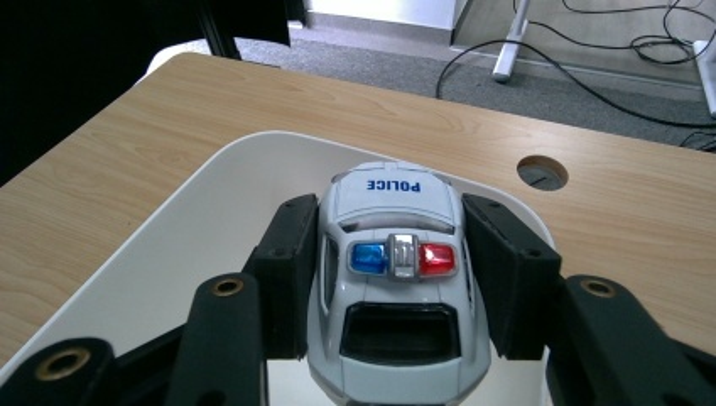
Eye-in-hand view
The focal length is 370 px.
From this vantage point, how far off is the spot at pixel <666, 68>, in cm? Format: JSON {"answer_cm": 150.8}
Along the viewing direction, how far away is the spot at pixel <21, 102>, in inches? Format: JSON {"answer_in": 37.8}
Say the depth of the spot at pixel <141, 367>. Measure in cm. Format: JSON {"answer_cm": 6.1}
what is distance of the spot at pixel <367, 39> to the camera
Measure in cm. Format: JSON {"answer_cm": 179.8}
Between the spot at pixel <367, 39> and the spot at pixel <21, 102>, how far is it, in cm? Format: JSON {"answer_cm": 136.4}
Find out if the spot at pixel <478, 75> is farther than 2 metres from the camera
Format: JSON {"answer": false}
